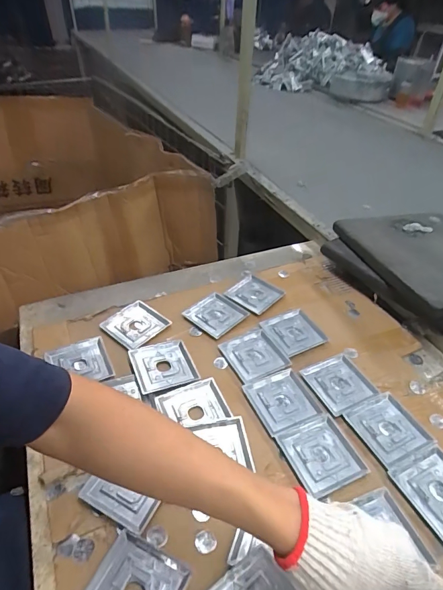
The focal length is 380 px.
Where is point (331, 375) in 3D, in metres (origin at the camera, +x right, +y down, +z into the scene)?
(0.172, 0.126, 0.589)

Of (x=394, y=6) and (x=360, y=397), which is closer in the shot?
(x=360, y=397)

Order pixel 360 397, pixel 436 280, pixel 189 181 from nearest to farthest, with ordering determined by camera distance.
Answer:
pixel 360 397, pixel 436 280, pixel 189 181

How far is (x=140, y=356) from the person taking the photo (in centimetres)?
60.3

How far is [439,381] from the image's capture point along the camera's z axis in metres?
0.597

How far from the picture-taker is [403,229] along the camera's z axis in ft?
2.608

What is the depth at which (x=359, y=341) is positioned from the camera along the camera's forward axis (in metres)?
0.648

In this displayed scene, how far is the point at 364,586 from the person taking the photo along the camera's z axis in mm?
289

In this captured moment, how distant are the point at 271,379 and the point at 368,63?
76.26 inches

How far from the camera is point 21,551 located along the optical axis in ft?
1.497

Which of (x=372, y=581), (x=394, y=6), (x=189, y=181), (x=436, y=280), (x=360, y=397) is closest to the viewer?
(x=372, y=581)

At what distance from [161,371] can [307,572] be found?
1.124 ft

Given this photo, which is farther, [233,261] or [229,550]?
[233,261]

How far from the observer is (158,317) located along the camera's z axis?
679mm

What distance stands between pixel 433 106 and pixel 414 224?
0.850 metres

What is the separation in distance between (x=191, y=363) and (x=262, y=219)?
0.867 metres

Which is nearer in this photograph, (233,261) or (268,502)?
(268,502)

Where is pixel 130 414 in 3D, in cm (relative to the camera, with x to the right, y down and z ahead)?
(-7.8, 10.3, 32.5)

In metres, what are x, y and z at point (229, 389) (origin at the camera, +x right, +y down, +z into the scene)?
(0.013, 0.144, 0.571)

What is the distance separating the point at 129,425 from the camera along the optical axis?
32.0cm

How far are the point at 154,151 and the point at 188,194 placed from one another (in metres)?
0.320

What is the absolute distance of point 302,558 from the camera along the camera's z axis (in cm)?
30.0

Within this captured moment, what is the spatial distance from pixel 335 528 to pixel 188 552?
0.181 meters
